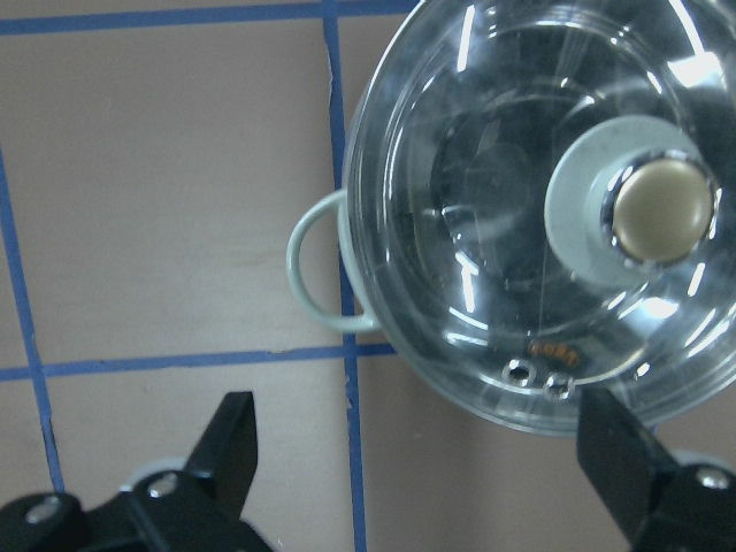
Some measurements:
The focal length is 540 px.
Operator: How far in front of the end effector tip, along its axis, is the pot seen at (507, 244)? Give it in cm. No need to be exact.
Robot: Around 21 cm
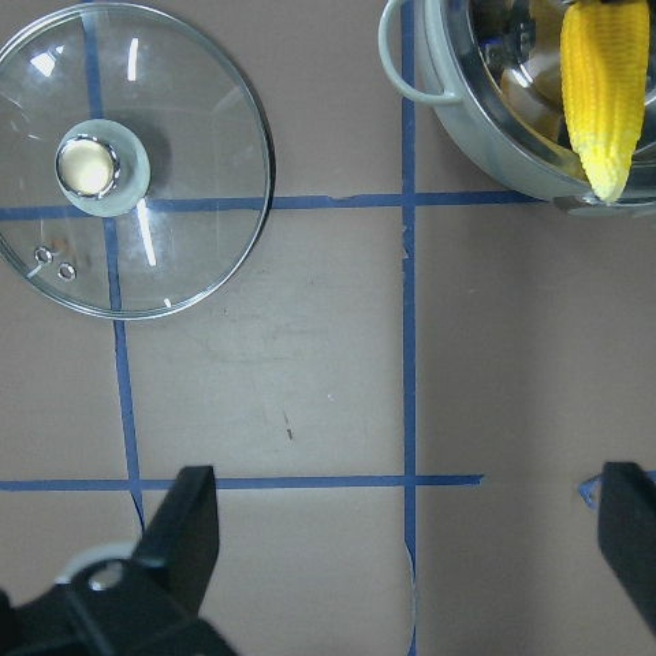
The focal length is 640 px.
Operator: How far in front of the end effector tip, along its axis, is the pot seen at (528, 156)? Give it in cm. No need to be exact.
Robot: Around 23 cm
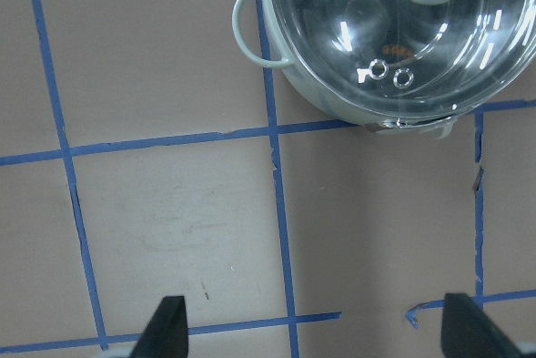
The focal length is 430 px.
Operator: How far in front of the end effector tip, along its axis, is the pot seen at (396, 58)? Give it in cm. No need to be exact.
Robot: Around 31 cm
